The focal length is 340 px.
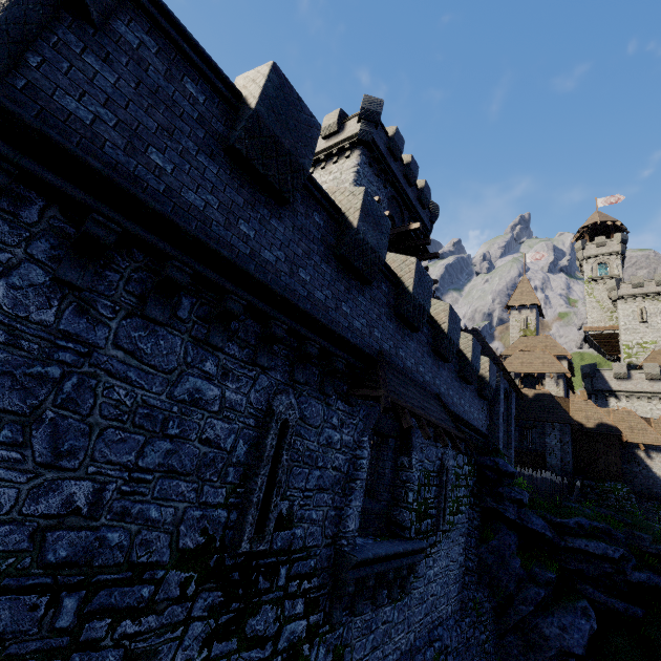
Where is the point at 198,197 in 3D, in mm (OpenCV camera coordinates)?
(-1910, -1925, 4856)

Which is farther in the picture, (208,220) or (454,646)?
(454,646)

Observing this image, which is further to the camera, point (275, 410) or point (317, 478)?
point (317, 478)

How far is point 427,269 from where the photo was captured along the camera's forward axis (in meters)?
23.4

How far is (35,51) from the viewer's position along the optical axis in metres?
3.46

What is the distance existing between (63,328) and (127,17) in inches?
156

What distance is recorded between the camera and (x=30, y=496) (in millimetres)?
3567

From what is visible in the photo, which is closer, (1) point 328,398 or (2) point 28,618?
(2) point 28,618

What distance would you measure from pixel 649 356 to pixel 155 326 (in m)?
61.1

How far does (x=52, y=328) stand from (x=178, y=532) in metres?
3.20

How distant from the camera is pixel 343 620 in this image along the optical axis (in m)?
7.64

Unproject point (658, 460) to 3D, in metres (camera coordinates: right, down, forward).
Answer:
(26.97, 10.65, 27.57)

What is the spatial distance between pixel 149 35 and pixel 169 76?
47 centimetres

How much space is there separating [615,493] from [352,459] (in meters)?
28.9

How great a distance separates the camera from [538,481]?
22.7 meters

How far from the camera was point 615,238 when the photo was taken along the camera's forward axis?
183 feet

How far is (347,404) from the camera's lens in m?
8.04

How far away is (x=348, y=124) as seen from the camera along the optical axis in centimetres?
2154

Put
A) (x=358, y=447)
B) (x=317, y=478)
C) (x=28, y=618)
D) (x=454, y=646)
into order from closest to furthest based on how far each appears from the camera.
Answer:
(x=28, y=618)
(x=317, y=478)
(x=358, y=447)
(x=454, y=646)

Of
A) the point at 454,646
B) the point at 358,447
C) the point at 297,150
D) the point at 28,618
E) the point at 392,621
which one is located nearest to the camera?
the point at 28,618

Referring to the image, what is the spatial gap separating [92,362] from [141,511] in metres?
2.04

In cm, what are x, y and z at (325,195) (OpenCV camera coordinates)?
(-11, -296, 734)

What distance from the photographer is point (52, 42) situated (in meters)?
3.58
